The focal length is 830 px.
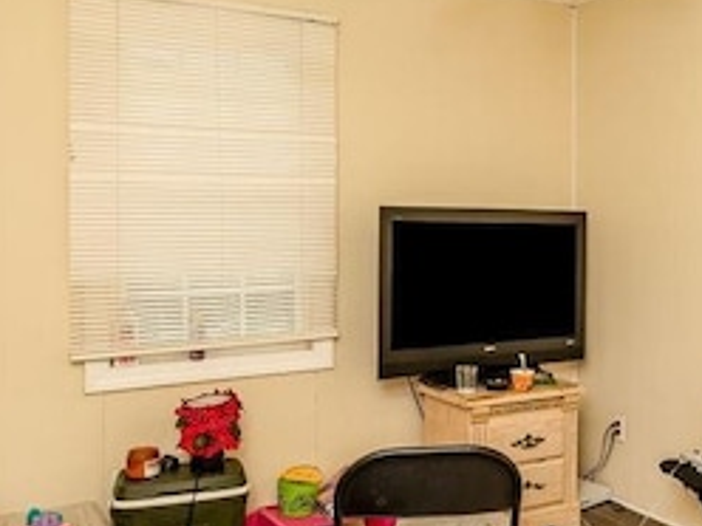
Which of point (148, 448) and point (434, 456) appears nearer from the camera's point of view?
point (434, 456)

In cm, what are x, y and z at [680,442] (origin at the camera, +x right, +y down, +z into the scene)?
(151, 83, 356)

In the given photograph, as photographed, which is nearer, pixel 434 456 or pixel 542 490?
pixel 434 456

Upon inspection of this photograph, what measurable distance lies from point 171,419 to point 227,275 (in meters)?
0.62

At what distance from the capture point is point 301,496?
3497mm

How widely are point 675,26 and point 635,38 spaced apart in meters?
0.28

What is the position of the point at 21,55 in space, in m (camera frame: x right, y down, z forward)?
(-1.15, -0.76, 3.31)

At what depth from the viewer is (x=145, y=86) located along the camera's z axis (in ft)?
11.4

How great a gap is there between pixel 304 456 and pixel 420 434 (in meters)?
0.58

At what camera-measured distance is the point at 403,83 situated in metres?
3.90

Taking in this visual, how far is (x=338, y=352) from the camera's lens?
3.82 m

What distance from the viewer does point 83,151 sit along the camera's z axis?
11.1 feet

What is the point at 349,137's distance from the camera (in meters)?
3.80

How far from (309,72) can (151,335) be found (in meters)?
1.29

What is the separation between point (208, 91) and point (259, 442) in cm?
148

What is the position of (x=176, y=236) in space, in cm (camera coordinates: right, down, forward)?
(-66, -11, 351)

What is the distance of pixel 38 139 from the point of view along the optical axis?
3.34 meters

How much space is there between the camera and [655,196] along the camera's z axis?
146 inches

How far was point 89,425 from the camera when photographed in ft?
11.2

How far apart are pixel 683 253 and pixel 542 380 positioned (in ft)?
2.90
